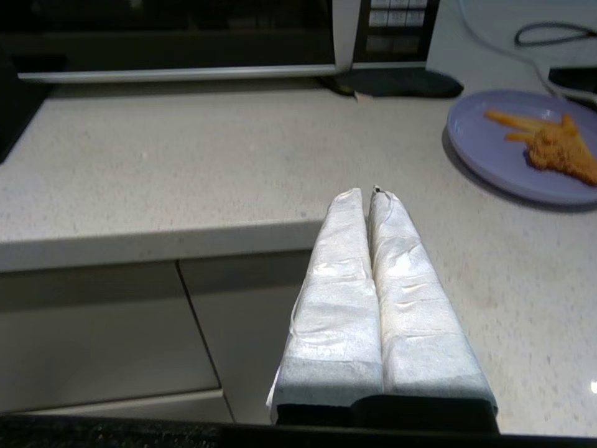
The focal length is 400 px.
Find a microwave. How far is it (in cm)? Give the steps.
Pixel: (76, 41)
Edge pixels: (0, 41), (430, 41)
Size in the image = 430 − 0 = 430 px
Physical size ≈ 48.1 cm
Distance from the camera = focal length × physical size / size in the image = 400 × 48.1 / 430 = 44.7 cm
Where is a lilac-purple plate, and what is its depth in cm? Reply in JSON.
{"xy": [493, 156], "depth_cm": 43.9}
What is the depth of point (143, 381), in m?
0.52
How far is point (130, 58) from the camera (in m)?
0.45
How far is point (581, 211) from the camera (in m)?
0.39
